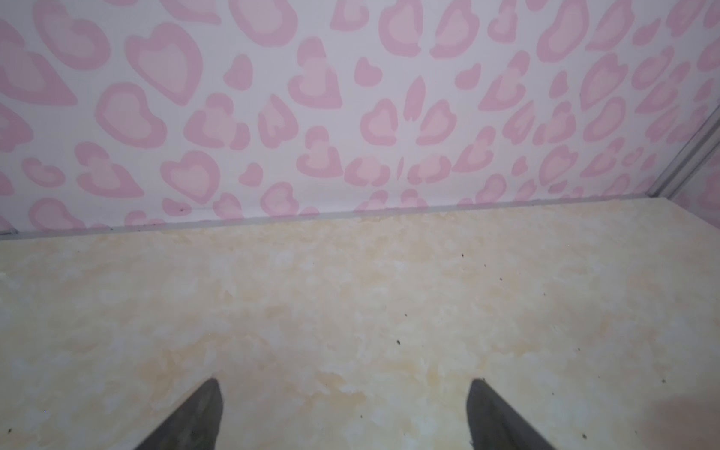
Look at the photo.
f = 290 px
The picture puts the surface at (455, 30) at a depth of thirty-seven centimetres.
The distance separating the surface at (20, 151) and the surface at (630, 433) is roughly sixty-nine centimetres.
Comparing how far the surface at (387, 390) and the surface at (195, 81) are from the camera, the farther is the surface at (195, 81).
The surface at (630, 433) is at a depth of twenty-seven centimetres.
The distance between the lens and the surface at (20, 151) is thirty-one centimetres.
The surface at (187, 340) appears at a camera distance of twenty-seven centimetres.
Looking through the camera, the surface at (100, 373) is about twenty-four centimetres away.
